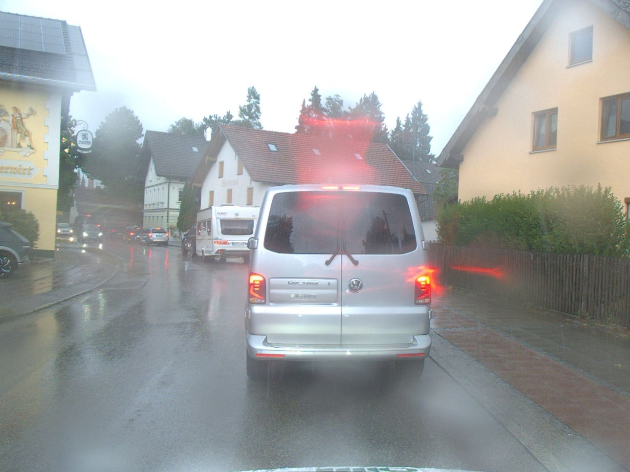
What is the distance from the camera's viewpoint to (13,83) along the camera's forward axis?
2528 centimetres

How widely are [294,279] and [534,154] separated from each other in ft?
50.9

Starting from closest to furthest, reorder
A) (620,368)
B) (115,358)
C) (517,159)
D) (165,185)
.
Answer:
(620,368)
(115,358)
(517,159)
(165,185)

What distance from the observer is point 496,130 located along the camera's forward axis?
829 inches

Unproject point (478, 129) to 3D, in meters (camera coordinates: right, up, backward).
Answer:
(5.66, 3.53, -21.88)

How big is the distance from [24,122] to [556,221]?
21.6m

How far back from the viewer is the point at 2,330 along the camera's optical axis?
1028cm

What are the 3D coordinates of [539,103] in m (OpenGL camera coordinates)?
(6.87, 3.87, -19.26)

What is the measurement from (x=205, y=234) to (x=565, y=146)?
1794cm

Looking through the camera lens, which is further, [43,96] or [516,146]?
[43,96]

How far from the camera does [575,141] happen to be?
59.0 ft

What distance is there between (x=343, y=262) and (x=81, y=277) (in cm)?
1647

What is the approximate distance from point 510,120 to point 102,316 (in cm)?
1438

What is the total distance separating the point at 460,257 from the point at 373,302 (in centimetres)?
1065

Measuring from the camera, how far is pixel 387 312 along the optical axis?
593 centimetres

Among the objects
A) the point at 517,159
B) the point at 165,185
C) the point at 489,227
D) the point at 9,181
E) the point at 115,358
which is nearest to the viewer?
the point at 115,358

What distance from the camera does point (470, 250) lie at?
15524 mm

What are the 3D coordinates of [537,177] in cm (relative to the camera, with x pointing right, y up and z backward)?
(684, 173, -1936)

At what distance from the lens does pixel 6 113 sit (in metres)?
25.3

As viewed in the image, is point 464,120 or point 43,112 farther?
point 43,112

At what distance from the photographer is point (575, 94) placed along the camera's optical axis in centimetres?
1809

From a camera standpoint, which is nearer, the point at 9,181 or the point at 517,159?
the point at 517,159

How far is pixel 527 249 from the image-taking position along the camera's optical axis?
41.9ft
